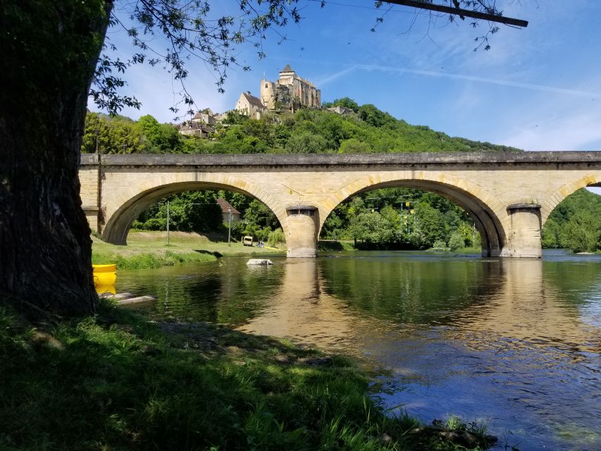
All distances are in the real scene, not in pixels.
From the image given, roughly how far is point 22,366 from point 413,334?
176 inches

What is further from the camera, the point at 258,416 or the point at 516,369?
the point at 516,369

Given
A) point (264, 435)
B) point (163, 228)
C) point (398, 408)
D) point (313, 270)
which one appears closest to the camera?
point (264, 435)

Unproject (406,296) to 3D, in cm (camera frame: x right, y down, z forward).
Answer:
(225, 150, 960)

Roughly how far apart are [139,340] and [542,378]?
3415 mm

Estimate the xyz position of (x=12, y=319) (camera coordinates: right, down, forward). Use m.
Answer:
(-1.86, 0.61, 2.93)

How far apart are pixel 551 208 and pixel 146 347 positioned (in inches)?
909

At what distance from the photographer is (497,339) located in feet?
18.0

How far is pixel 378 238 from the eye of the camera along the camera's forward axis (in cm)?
4622

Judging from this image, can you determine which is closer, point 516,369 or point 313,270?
point 516,369

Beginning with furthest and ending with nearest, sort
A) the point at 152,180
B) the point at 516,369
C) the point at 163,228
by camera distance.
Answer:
the point at 163,228, the point at 152,180, the point at 516,369

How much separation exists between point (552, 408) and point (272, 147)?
65.6 m

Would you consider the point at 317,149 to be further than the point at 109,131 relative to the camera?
Yes

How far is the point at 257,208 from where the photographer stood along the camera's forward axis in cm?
4762

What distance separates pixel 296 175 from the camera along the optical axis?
76.1 ft

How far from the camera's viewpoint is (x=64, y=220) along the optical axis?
379 cm

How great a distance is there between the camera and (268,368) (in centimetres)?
356

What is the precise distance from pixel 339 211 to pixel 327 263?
3319 centimetres

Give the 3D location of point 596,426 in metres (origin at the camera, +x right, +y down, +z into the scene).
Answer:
(1.92, 1.30, 2.94)

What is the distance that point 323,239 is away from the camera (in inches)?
1880

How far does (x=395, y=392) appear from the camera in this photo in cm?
354

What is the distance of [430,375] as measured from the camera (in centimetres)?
400

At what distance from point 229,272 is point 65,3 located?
12.9 meters
